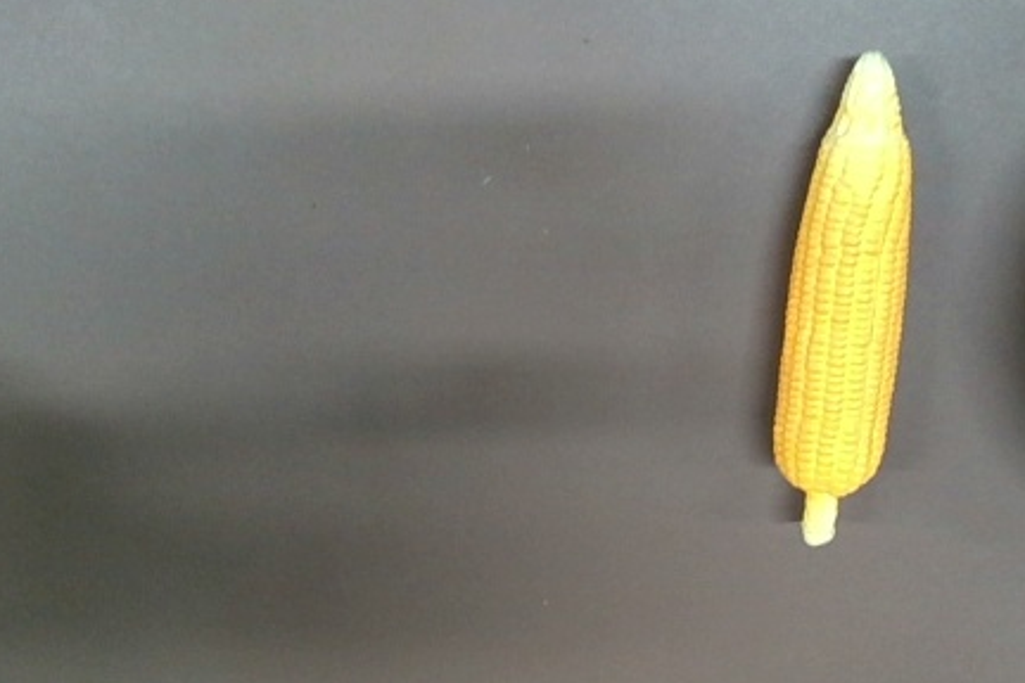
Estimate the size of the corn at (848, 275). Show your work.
Actual span ≈ 20.8 cm
Endpoints: (819, 543), (874, 52)
Span in the image = √((874 − 819)² + (543 − 52)²) = 494 px
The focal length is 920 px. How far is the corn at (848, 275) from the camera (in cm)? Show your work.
Depth = focal length × actual span ÷ span in the image = 920 × 20.8 ÷ 494 = 38.7 cm
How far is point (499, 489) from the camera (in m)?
0.458
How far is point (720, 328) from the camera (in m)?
0.419
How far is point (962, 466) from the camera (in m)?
0.436
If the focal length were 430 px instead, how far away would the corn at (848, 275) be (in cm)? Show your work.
Depth = focal length × actual span ÷ span in the image = 430 × 20.8 ÷ 494 = 18.1 cm
